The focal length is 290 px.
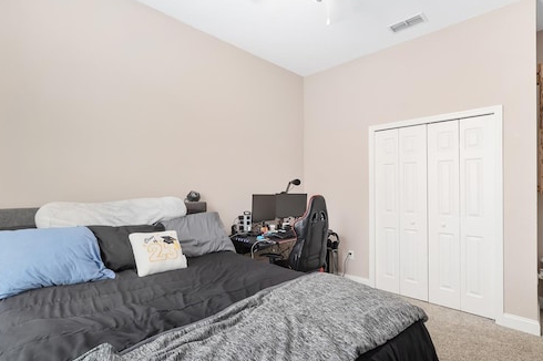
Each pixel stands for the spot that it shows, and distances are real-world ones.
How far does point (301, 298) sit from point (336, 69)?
3.54m

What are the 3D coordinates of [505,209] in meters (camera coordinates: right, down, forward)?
(2.17, 0.27, 2.64)

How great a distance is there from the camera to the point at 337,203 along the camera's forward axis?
3.94 metres

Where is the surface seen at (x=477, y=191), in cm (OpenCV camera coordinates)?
(203, 11, 282)

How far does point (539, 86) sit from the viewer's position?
2809mm

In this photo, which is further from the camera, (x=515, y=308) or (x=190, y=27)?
(x=190, y=27)

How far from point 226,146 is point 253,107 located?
690 millimetres

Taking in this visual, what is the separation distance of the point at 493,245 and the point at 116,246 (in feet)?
10.6

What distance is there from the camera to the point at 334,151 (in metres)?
4.02

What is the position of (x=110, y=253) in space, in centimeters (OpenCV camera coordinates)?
(-105, 48, 186)

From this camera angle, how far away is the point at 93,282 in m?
1.64

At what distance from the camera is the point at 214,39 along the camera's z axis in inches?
131

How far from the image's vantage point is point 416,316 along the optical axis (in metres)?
1.29

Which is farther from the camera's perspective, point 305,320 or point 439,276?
point 439,276

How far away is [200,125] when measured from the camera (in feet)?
10.3

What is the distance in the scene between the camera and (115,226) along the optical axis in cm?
216

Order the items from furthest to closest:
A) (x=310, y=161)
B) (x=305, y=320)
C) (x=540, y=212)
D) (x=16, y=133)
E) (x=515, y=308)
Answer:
(x=310, y=161)
(x=540, y=212)
(x=515, y=308)
(x=16, y=133)
(x=305, y=320)

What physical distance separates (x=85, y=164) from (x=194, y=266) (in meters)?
1.27

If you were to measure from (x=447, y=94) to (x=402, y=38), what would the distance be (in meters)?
0.83

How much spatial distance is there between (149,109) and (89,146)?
0.64 m

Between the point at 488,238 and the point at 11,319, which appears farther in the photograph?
the point at 488,238

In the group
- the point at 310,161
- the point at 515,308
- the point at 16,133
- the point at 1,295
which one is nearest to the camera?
the point at 1,295

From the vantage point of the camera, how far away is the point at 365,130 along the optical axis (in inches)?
145
